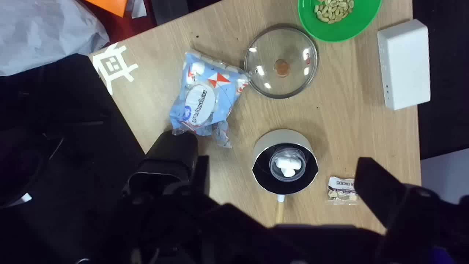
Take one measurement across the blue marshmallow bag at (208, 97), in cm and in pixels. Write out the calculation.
Physical span: about 19.7 cm
Edges: (199, 134), (219, 60)
Span in the image = sqrt((219 - 199)^2 + (134 - 60)^2) = 77 px
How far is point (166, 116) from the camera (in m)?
0.742
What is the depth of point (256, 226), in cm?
8.8
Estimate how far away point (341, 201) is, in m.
0.841
